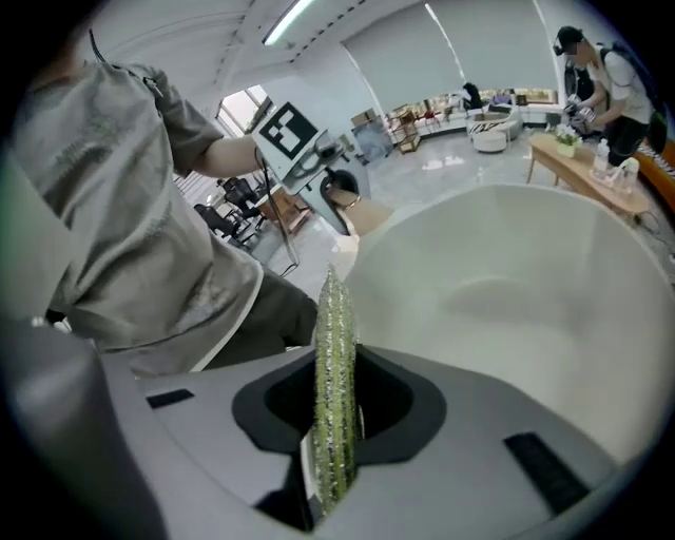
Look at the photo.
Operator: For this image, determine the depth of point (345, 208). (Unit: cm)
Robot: 22.0 cm
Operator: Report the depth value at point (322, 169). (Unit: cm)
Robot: 19.8 cm
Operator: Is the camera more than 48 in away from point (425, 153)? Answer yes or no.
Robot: yes
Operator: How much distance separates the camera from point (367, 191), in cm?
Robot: 22.5 cm
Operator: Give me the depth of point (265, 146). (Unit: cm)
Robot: 15.3 cm
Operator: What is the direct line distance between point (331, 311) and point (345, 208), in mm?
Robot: 174 mm
